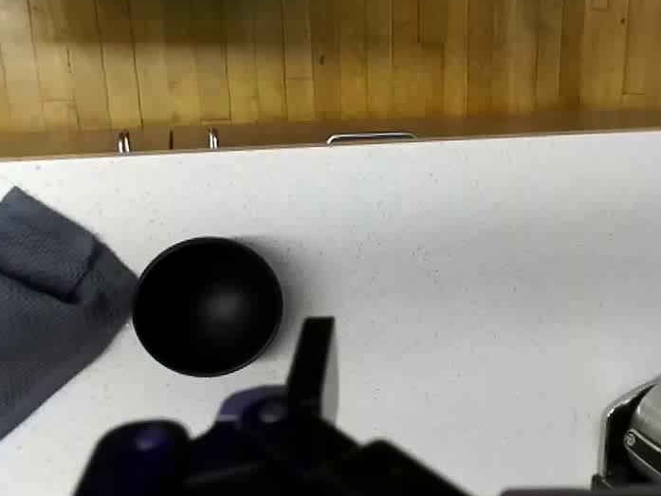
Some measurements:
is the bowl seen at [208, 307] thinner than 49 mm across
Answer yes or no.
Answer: No.
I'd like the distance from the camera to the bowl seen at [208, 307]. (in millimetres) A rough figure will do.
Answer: About 616 mm.
